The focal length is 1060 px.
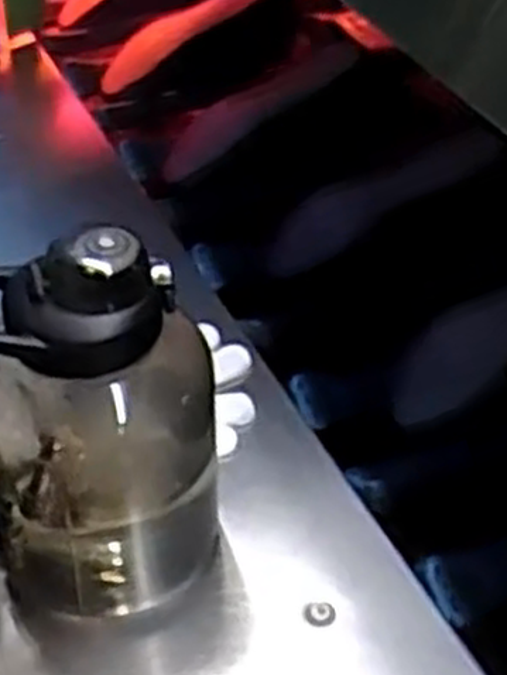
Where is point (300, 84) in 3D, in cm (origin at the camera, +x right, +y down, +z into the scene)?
(4.6, -24.8, 102.2)

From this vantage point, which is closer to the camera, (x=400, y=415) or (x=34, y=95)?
(x=400, y=415)

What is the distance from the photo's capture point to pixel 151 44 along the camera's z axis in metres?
1.127

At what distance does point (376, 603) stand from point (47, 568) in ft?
0.609

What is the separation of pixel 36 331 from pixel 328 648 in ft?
0.810

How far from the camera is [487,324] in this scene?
0.789m

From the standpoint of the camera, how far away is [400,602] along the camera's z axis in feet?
2.011

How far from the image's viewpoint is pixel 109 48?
3.775ft

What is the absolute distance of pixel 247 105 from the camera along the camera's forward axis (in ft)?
3.370

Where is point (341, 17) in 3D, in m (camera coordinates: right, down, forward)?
(0.104, -0.382, 1.236)

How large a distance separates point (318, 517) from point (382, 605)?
0.070 metres

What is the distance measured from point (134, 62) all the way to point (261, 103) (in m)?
0.173

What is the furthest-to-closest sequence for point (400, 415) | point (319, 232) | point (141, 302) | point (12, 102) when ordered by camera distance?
point (12, 102), point (319, 232), point (400, 415), point (141, 302)

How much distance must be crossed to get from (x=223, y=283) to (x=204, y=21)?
0.355 metres

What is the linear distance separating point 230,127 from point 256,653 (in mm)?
561

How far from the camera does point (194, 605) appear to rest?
0.611 metres

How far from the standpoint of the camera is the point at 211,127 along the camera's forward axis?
1024 mm

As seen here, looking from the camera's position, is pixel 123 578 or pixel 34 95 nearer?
pixel 123 578

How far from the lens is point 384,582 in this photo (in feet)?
2.035

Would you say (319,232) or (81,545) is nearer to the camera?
(81,545)

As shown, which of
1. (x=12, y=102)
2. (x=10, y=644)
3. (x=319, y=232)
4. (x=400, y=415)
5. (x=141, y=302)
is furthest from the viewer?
(x=12, y=102)

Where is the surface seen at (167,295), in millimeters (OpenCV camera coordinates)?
(-42, -21, 528)

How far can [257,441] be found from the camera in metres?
0.712
